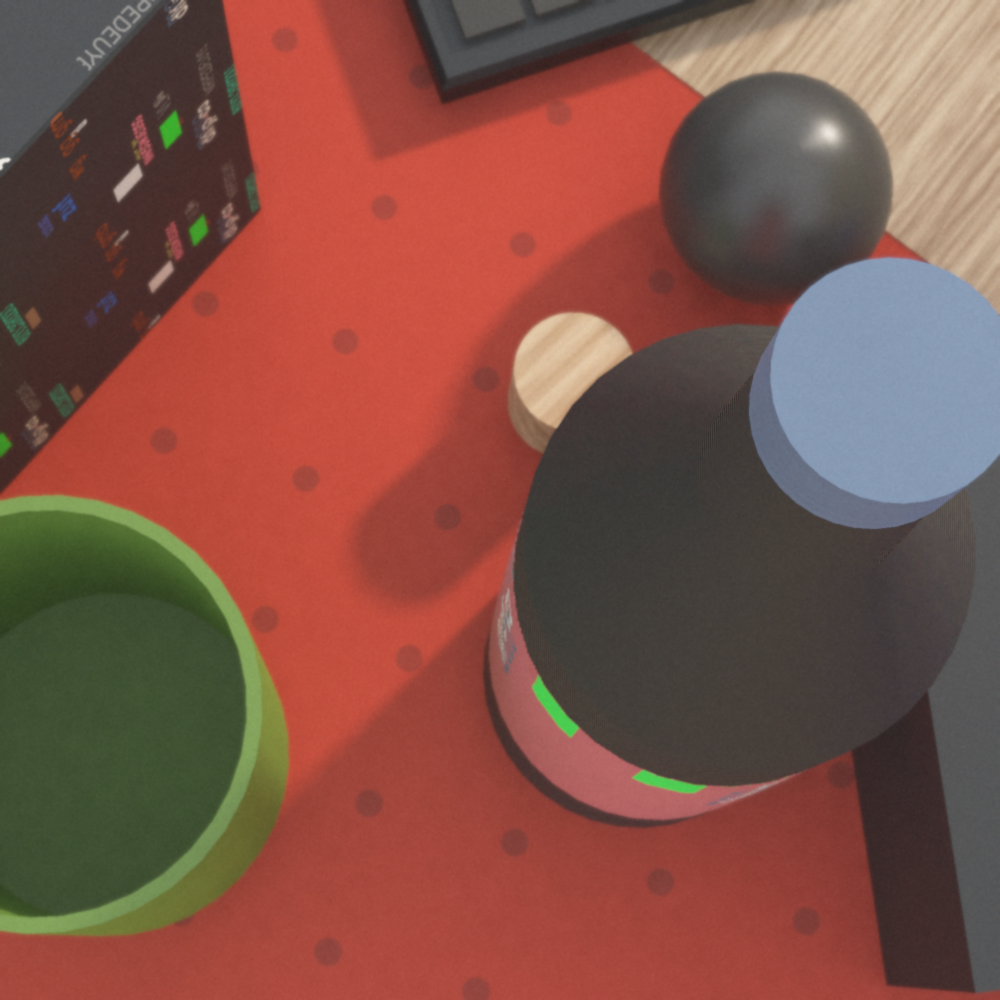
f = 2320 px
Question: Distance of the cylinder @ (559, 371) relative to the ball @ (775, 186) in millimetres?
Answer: 67

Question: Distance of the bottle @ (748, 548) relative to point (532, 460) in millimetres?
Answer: 258

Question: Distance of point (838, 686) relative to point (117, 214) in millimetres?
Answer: 210

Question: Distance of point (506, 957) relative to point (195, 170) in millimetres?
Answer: 200

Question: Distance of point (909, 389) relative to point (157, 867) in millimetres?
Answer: 323

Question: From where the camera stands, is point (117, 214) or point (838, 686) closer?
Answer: point (838, 686)

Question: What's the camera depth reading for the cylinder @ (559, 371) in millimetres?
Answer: 552

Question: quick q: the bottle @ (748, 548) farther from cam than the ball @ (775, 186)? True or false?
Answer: False

